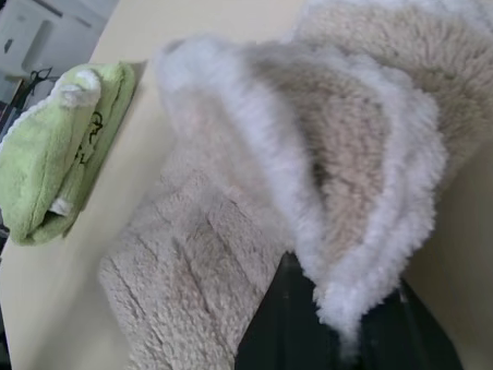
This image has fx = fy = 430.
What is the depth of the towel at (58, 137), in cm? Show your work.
True size ≈ 15.5 cm
Edge pixels: (13, 237), (91, 65)
Size in the image = √((91 - 13)² + (237 - 65)²) = 189 px
Depth = focal length × true size / size in the image = 430 × 15.5 / 189 = 35.3 cm
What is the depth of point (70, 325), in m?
0.287
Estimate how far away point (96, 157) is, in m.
0.345
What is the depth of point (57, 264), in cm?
35.0
